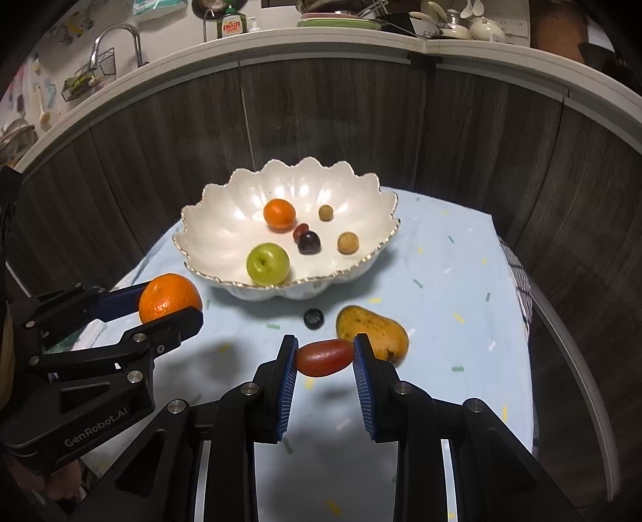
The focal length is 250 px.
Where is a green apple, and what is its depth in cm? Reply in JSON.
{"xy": [267, 264], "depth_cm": 25.0}
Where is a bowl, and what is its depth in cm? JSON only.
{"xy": [216, 228], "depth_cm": 33.5}
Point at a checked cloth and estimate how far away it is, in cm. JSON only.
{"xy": [518, 277], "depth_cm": 27.9}
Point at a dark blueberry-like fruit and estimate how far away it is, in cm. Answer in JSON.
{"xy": [313, 318], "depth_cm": 24.5}
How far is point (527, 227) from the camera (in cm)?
31.8
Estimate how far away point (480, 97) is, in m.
0.310
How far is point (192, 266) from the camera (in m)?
0.228
